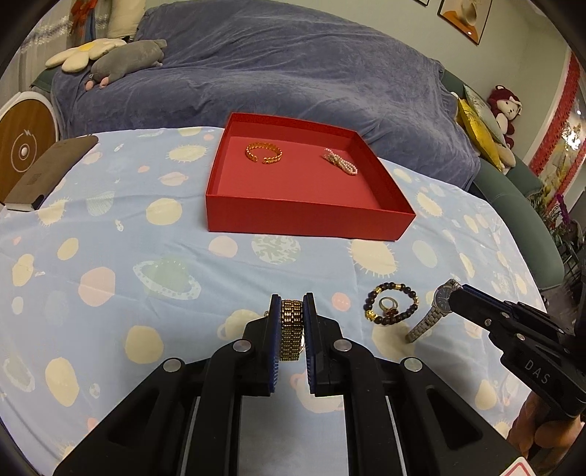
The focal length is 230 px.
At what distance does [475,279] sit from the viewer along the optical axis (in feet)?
0.924

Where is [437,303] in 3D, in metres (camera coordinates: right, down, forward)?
(0.112, 0.050, 0.146)

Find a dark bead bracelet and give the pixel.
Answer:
(391,303)

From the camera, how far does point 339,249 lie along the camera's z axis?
25.5cm

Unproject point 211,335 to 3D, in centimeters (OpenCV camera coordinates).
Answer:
(-6.5, 7.7, 16.2)

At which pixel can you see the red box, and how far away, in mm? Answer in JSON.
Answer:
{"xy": [308, 219], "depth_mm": 235}

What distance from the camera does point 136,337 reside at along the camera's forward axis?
0.141 m

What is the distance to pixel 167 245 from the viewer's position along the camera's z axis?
20.6 cm

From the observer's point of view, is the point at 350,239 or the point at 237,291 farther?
the point at 350,239

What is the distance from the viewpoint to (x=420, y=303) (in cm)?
23.0

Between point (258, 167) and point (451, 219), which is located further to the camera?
point (451, 219)

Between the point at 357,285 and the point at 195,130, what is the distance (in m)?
0.385

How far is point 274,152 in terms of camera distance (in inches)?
14.35

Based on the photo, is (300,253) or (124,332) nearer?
(124,332)

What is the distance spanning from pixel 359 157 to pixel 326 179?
0.325 ft

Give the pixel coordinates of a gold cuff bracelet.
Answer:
(264,153)

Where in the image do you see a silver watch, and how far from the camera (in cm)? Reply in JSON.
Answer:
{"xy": [433, 310], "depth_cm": 15.1}

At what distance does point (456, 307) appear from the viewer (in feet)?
0.424

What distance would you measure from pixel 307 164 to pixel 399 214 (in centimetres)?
18.3

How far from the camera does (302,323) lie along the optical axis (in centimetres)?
11.0

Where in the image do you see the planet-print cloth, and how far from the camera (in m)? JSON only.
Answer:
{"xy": [109, 255], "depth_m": 0.179}

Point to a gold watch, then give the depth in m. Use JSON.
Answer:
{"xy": [292, 332], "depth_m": 0.112}

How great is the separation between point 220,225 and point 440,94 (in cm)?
166.4
